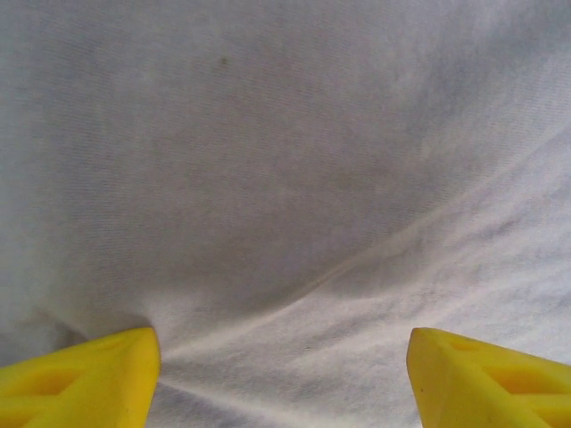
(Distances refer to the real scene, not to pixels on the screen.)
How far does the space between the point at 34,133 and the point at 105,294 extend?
3.9 centimetres

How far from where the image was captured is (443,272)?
0.352 feet

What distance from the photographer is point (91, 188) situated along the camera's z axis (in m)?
0.076

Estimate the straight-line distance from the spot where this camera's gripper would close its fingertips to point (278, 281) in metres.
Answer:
0.017

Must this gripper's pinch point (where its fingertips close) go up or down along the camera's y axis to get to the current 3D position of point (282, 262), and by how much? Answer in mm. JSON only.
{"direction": "up", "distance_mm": 23}

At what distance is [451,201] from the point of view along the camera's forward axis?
0.099 metres

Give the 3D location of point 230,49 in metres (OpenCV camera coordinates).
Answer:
(-0.010, -0.035, 0.073)

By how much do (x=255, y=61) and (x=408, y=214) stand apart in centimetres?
5.7

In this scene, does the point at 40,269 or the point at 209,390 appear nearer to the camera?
the point at 40,269

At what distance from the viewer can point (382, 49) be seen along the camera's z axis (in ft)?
0.263

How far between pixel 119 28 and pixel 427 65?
69mm

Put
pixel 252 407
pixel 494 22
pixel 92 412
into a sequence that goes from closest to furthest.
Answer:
pixel 92 412 → pixel 494 22 → pixel 252 407

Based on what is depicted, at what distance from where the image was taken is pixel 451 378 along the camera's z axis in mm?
71

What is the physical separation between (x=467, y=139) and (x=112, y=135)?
0.088 m

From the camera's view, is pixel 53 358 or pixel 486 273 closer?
pixel 53 358

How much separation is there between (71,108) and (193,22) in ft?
0.098

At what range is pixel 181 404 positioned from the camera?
101 mm

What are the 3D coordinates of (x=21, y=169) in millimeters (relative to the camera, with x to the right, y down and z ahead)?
(-53, -9, 71)

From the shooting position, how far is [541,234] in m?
0.112

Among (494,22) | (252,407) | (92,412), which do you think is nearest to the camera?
(92,412)

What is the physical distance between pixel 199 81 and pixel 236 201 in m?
0.028

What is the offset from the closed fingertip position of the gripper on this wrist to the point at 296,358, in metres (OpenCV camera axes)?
(0.004, 0.008, 0.013)

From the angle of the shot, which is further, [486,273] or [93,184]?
[486,273]

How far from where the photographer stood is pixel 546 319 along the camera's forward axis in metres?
0.126

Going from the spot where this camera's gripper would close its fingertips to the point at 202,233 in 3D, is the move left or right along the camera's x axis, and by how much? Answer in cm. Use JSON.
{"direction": "left", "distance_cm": 2.0}

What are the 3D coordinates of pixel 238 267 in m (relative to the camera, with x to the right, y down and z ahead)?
(-0.011, 0.014, 0.091)

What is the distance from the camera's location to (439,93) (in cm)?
8.7
